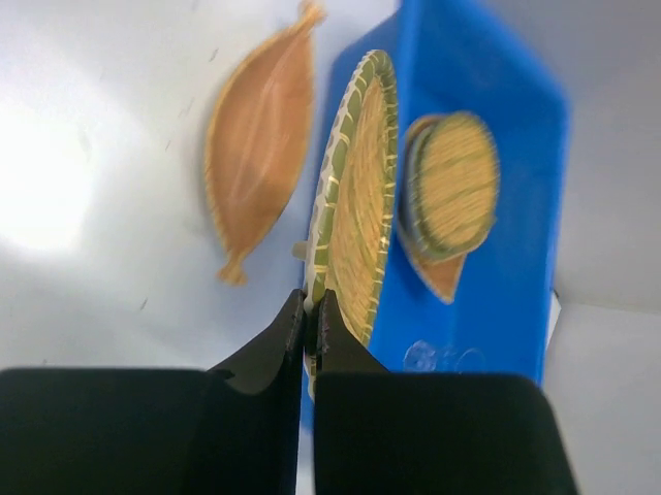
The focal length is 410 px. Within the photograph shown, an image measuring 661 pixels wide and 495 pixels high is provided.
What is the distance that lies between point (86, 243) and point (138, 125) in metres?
0.11

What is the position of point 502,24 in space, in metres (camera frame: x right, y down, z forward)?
(0.192, -0.254, 0.448)

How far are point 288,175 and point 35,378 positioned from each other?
0.40m

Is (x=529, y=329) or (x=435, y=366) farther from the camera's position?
(x=435, y=366)

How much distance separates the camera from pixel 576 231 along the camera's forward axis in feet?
2.56

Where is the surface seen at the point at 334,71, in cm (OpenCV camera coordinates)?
(0.4, -20.7, 46.6)

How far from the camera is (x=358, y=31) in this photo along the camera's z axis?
50.3 centimetres

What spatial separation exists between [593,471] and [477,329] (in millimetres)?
423

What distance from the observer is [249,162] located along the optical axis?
399 millimetres

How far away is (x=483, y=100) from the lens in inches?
22.78

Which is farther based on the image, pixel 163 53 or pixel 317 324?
pixel 163 53

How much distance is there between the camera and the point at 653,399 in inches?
30.50

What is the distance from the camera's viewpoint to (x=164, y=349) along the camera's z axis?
37.3 cm

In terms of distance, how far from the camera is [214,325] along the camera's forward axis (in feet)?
1.32

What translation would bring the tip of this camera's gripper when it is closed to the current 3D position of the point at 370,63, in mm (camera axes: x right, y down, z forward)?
(23, -96, 20)

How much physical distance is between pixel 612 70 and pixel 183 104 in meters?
0.53

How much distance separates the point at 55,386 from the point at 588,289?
1.06 metres

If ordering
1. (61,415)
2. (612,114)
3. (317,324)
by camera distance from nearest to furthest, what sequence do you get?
1. (61,415)
2. (317,324)
3. (612,114)

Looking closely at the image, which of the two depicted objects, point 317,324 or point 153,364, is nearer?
point 317,324

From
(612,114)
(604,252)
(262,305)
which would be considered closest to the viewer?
(262,305)

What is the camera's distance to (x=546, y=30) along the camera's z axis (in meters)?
0.51

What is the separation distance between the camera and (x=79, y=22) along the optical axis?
0.32 metres

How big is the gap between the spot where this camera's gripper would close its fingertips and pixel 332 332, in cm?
5.0

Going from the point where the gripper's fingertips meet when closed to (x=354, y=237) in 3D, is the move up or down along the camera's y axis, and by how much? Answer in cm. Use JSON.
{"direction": "up", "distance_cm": 2.3}

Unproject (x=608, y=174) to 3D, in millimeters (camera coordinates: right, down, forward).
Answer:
(444, -122, 640)

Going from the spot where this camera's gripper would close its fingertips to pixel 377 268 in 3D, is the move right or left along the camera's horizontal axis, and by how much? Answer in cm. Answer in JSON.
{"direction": "right", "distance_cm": 3.1}

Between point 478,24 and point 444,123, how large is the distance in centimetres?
10.7
